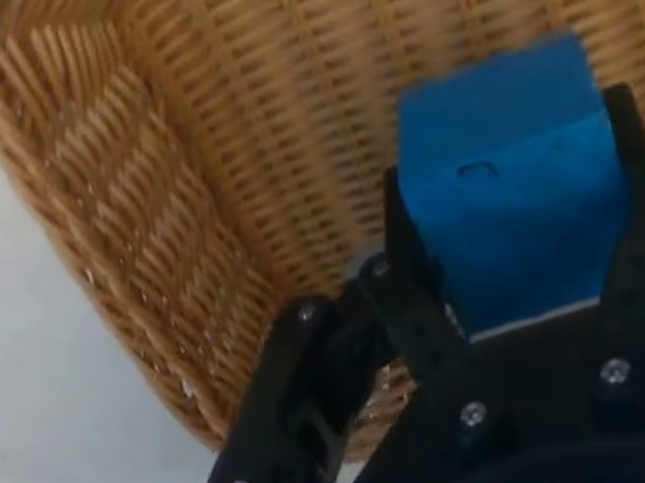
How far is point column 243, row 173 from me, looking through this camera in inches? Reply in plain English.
It's 13.4 inches away.
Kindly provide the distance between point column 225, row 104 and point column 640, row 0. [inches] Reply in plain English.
Roughly 5.1 inches in a straight line.
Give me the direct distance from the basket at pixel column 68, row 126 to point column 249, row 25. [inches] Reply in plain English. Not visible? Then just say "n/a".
Approximately 2.4 inches.
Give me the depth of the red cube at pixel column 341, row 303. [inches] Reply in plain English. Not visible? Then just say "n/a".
n/a
